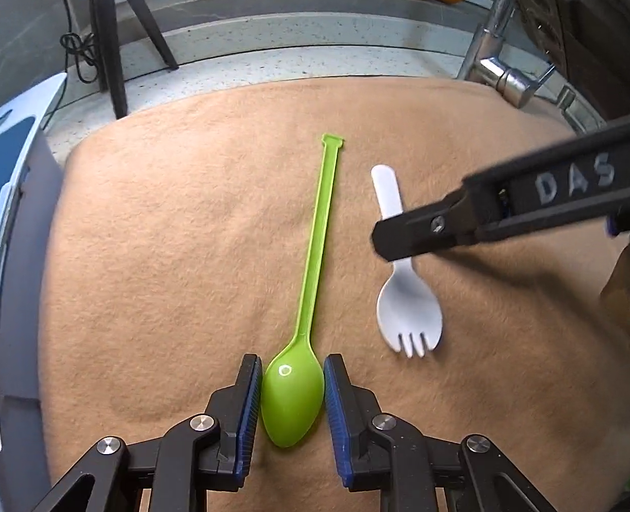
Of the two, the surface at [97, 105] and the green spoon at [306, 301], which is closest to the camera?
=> The green spoon at [306, 301]
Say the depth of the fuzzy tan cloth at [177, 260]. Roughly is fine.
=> 14 centimeters
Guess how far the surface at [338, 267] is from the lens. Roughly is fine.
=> 15 centimeters
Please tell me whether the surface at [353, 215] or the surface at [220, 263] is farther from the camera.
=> The surface at [353, 215]
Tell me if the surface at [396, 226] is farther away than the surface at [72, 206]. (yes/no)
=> No
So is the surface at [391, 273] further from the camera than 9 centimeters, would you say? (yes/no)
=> Yes
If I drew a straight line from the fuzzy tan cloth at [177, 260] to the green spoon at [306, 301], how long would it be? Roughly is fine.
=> 7 centimeters
